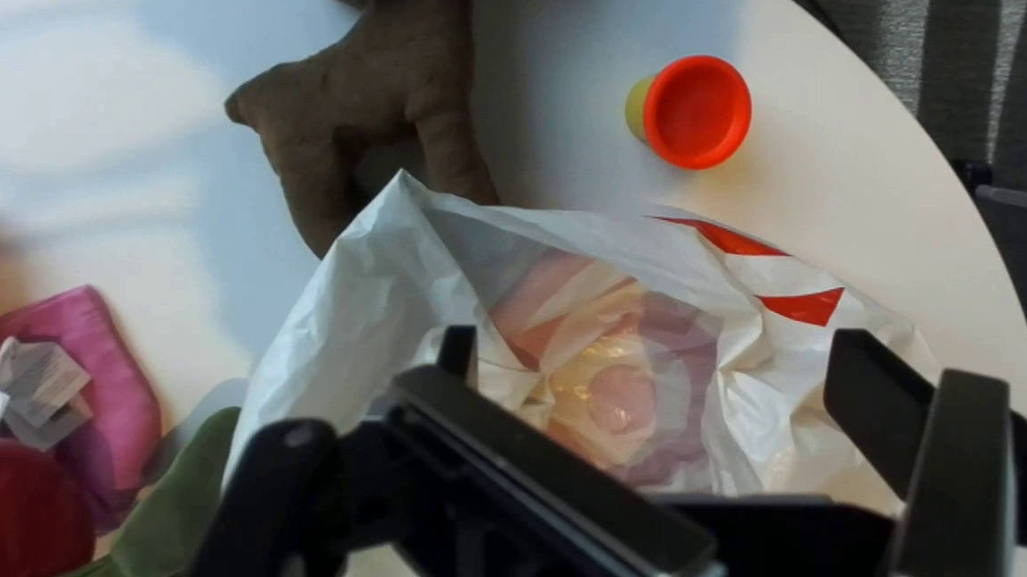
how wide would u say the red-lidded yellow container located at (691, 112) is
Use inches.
2.1 inches.
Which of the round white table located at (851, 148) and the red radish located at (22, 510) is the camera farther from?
The round white table.
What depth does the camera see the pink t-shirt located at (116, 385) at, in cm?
33.9 centimeters.
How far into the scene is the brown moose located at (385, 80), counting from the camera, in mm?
275 millimeters.
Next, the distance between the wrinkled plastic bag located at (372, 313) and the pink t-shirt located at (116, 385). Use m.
0.165 meters.
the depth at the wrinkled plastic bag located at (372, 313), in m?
0.277 meters.
